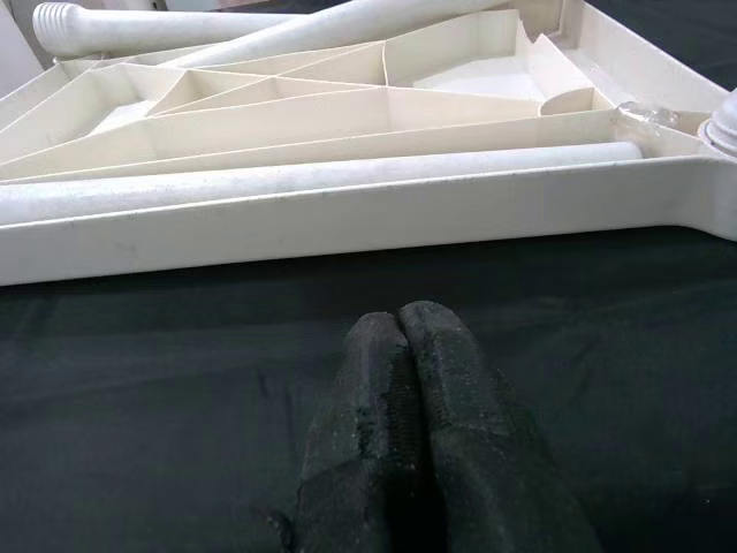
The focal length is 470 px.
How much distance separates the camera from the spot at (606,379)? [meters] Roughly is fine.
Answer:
It's about 0.12 meters away.
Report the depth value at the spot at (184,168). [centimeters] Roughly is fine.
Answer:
14 centimeters, roughly.
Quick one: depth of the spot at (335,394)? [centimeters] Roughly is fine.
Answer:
That's 7 centimeters.
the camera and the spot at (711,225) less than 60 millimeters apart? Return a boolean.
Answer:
False
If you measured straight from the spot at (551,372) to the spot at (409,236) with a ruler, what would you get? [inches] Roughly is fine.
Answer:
2 inches or so.
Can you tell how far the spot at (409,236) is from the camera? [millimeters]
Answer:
It's 147 millimeters away.
